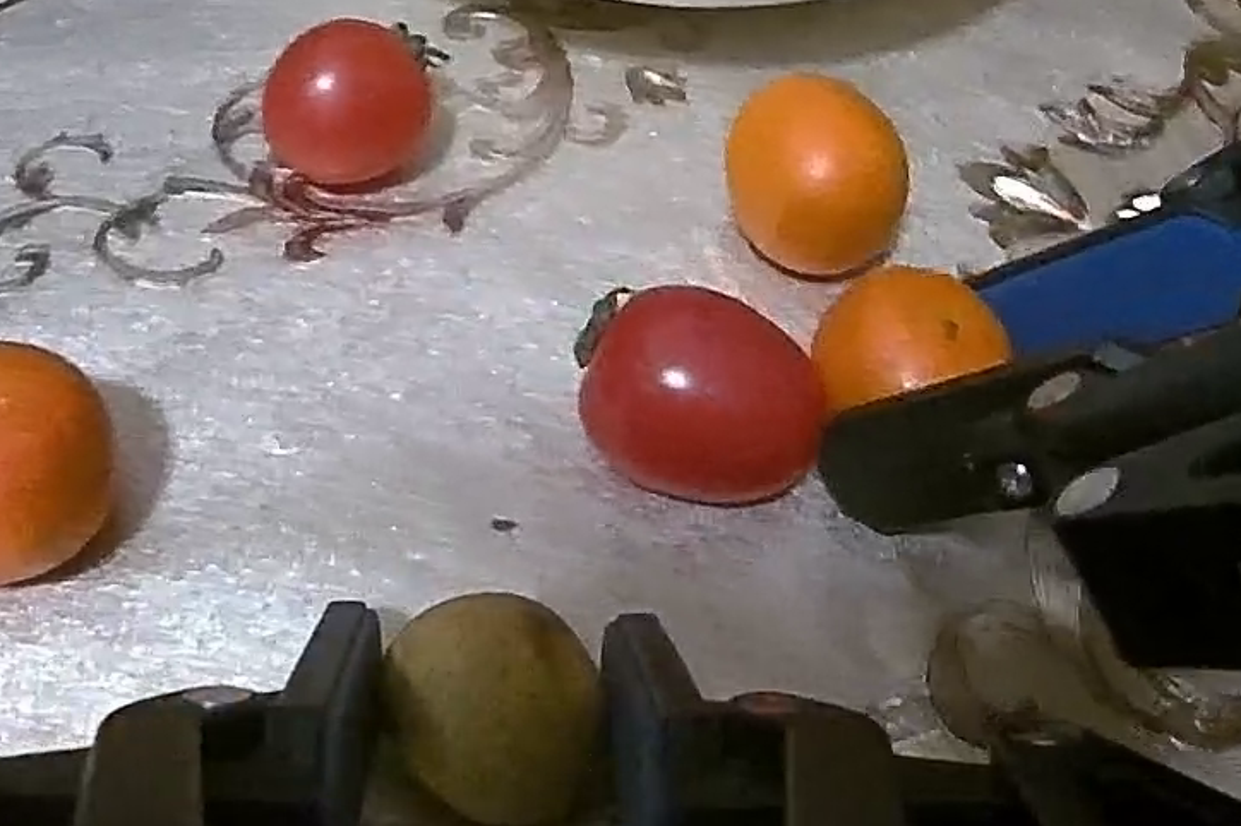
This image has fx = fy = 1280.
1. What width must the gripper clear to close on the dark red tomato located at (696, 395) in inches?
1.3
2. i need the depth for the dark red tomato located at (696, 395)
Report lengths in inches.
6.6
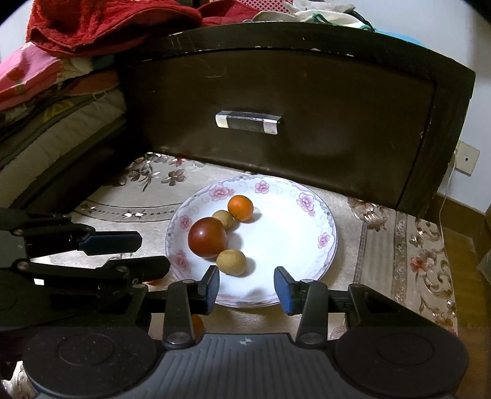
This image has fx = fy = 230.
3. i need the depth for the white floral plate
Report lengths in inches.
10.0
